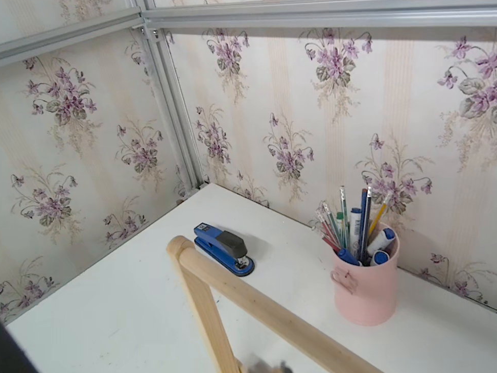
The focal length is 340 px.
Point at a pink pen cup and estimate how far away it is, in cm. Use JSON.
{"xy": [363, 285], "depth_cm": 46.2}
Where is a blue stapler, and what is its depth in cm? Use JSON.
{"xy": [224, 247], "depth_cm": 61.4}
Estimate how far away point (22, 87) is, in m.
0.614
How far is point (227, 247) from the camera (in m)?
0.606
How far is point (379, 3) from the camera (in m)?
0.389
